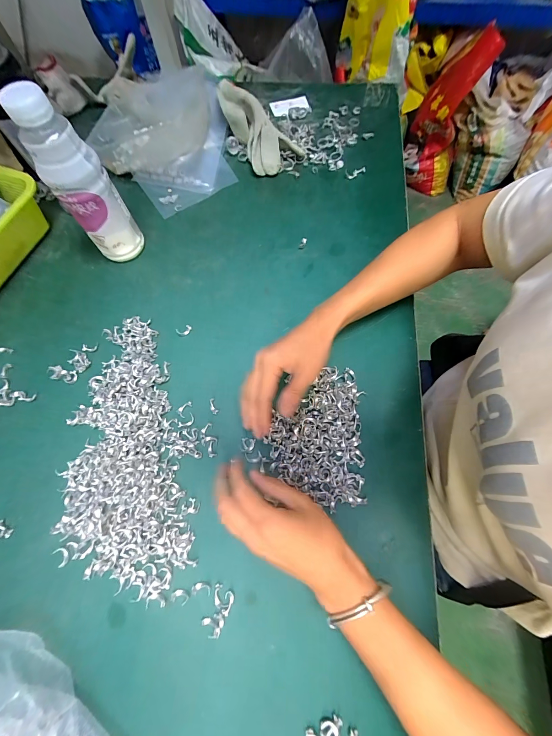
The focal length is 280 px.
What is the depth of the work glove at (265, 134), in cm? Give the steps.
Edges: (216, 90), (281, 162)
Actual size ~ 17.1 cm
Apparent size = sqrt((281 - 216)**2 + (162 - 90)**2) = 97 px
Distance from the camera = focal length * actual size / apparent size = 280 * 17.1 / 97 = 49.4 cm
